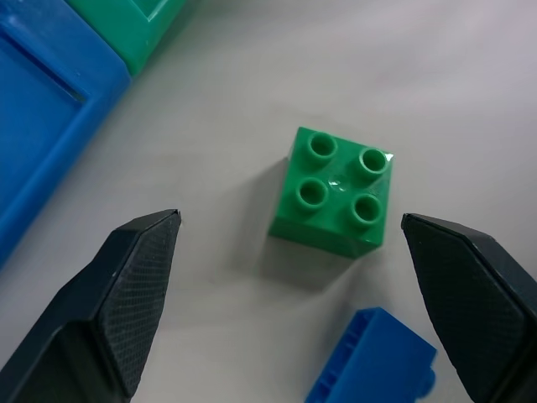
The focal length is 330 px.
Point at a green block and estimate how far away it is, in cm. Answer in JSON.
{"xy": [336, 189], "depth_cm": 10.3}
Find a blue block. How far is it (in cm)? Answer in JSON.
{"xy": [369, 363], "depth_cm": 9.1}
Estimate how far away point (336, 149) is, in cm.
10.4
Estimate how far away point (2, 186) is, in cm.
8.1
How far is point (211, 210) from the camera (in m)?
0.116
